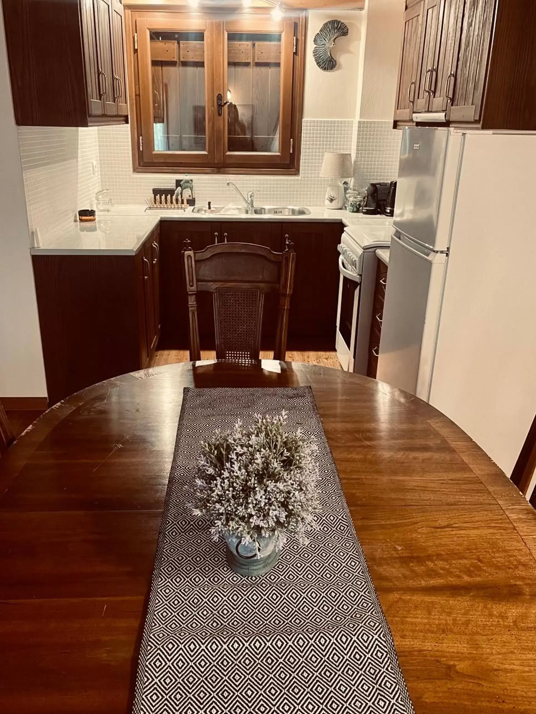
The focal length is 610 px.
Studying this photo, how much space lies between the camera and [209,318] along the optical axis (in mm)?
4484

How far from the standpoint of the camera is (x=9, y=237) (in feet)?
10.4

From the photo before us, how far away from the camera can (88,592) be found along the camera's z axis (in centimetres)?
101

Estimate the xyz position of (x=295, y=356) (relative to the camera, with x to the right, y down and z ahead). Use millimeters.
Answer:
(194, -4, 4394)

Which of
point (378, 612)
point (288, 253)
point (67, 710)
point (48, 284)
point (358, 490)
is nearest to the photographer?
point (67, 710)

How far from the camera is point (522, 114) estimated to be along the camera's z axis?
254cm

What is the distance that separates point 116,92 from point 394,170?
2.19 m

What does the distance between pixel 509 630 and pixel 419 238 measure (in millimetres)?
1859

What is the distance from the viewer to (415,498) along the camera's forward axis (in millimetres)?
1284

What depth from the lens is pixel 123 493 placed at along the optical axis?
4.21 ft

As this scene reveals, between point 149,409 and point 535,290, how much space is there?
160cm

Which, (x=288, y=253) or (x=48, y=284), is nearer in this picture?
(x=288, y=253)

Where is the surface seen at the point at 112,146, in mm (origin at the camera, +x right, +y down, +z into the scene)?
(-1208, -1638, 4717)

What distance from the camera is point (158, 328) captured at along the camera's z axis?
4287 millimetres

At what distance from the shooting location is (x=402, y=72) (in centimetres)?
365

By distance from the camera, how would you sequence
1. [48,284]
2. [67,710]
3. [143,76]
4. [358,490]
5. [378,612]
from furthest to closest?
[143,76] → [48,284] → [358,490] → [378,612] → [67,710]

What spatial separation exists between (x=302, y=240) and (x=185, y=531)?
3420 mm

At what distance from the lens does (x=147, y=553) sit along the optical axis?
110cm

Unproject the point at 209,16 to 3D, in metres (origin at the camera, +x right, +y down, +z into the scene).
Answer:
(-0.43, -2.50, 4.46)

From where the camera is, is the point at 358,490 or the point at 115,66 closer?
the point at 358,490

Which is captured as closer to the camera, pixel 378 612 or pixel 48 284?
pixel 378 612

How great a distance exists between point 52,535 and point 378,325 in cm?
255

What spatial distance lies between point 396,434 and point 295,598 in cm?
66
